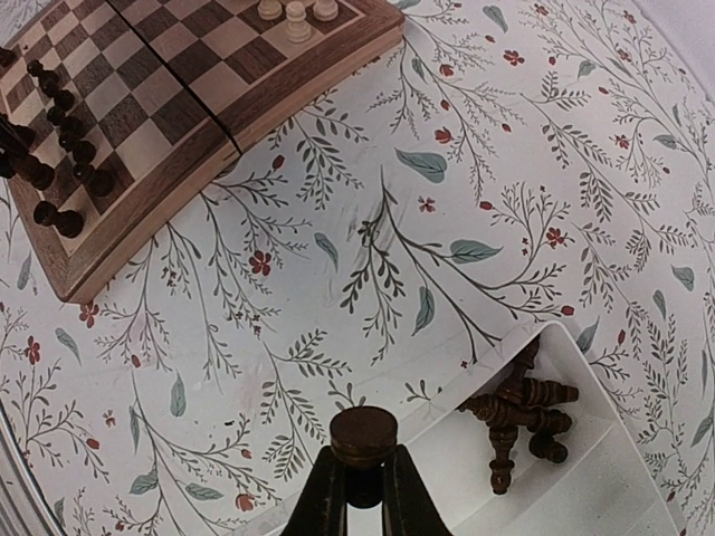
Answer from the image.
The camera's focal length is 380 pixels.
Tell me how far into the scene the white tray @ (560,503) sits, measured from the camera.
19.1 cm
Report the point-to-point distance between the surface at (456,226) and the surface at (132,486).
26.2 cm
need distance the white tray @ (560,503) to the surface at (158,505)
25.8 cm
Check: the surface at (68,362) nearer than 50 cm to camera? Return a boolean.
True
How much is the distance from the surface at (50,367) to the surface at (329,96)?
26.4 cm
What's the camera's distance to the surface at (50,367)?
19.4 cm
